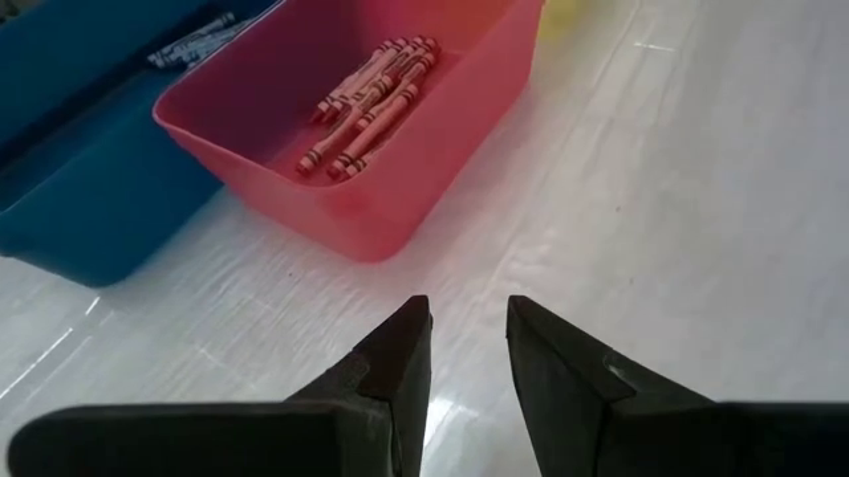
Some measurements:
What's the move from fingertips to the red tray near [358, 146], per gripper axis in mm? Use signs: + is right and up and forward. (-51, 24, 158)
